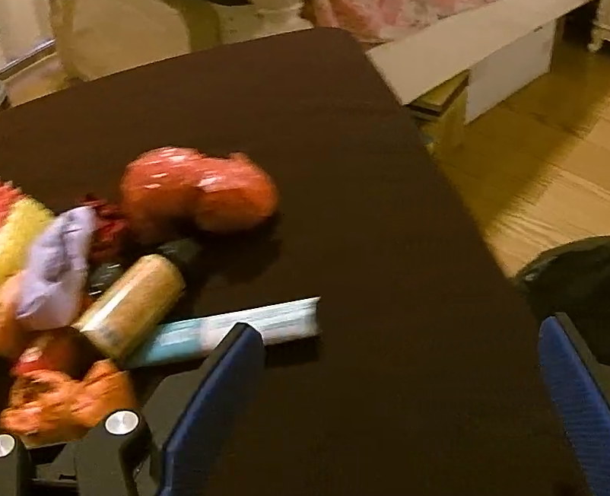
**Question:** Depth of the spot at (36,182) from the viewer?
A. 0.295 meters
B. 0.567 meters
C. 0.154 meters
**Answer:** A

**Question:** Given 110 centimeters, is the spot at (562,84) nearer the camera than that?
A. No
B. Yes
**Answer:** A

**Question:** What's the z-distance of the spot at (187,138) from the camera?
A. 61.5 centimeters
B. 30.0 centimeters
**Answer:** B

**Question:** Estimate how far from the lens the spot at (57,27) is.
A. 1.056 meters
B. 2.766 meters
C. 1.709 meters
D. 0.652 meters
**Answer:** C

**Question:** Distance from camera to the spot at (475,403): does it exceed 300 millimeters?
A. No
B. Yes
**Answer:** A

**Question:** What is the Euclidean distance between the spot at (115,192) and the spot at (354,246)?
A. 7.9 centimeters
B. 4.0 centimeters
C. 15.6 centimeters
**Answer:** C

